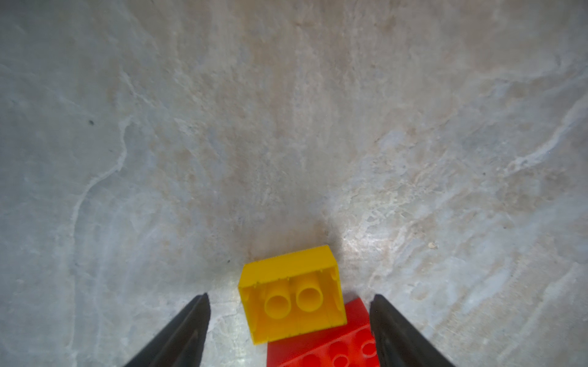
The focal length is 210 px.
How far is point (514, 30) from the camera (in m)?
0.10
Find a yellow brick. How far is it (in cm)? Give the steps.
Pixel: (288, 286)
Endpoints: (243, 305), (339, 283)
Apparent size = sqrt((339 - 243)**2 + (305 - 283)**2) = 98 px
Actual size ~ 4.7 cm
Distance from the camera = focal length * actual size / apparent size = 210 * 4.7 / 98 = 10.1 cm
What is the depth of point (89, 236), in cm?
11.2
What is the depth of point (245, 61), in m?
0.10
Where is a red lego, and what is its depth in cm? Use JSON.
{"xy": [341, 346], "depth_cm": 10.9}
